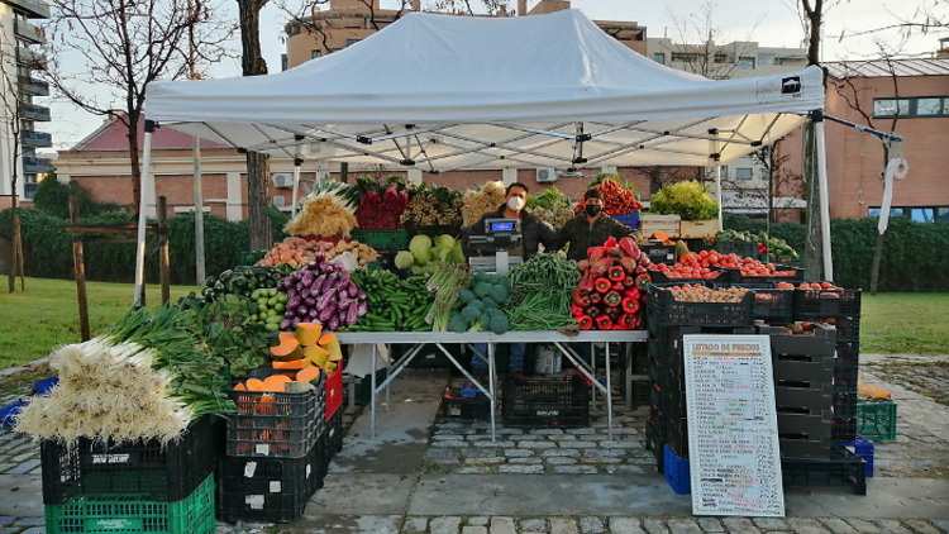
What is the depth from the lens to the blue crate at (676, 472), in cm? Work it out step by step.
Opposite edges: (665, 444), (688, 494)
Actual size across the line of sight ≈ 39.2 cm
Size in the image = sqrt((688 - 665)^2 + (494 - 444)^2) = 55 px
Focal length ≈ 650 px
Distance from the camera = focal length * actual size / size in the image = 650 * 39.2 / 55 = 463.3 cm
